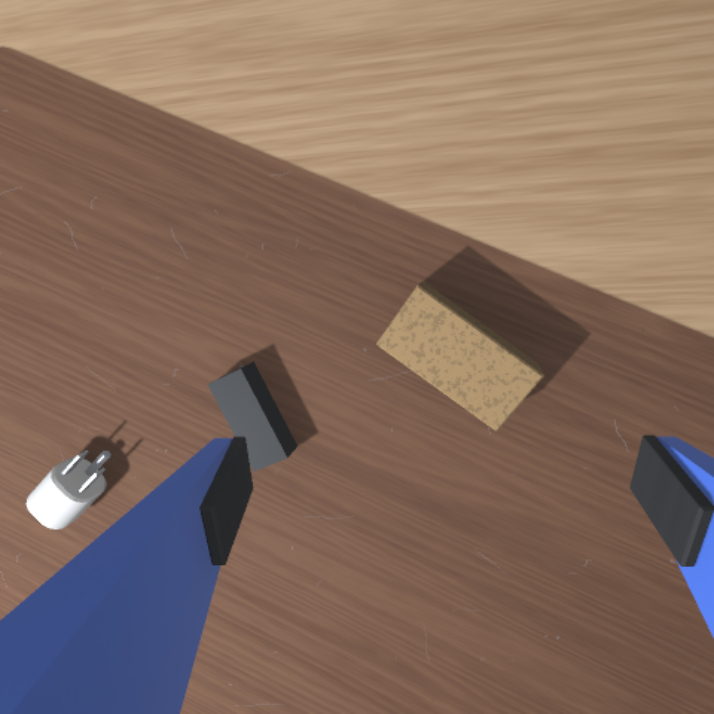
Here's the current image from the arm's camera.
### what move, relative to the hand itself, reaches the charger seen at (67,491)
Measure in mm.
left 176 mm, then down 114 mm, then forward 121 mm

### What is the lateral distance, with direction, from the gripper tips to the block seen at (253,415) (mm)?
left 75 mm

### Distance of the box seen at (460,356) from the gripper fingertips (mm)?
around 113 mm

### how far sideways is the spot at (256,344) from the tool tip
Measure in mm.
left 75 mm

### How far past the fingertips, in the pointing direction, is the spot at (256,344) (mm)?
around 145 mm

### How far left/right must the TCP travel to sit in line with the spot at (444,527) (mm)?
right 19 mm

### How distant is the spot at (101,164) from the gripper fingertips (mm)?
around 234 mm

